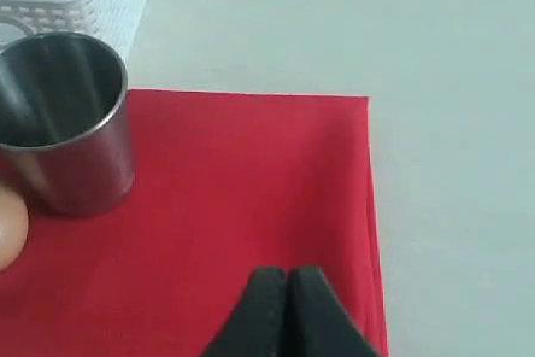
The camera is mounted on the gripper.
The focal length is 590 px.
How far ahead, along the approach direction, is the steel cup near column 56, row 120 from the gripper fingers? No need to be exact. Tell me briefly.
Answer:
About 0.23 metres.
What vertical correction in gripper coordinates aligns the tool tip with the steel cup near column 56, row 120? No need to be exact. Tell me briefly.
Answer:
Go 0.04 metres down.
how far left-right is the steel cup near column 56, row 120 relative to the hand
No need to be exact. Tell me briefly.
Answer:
0.13 metres left or so.
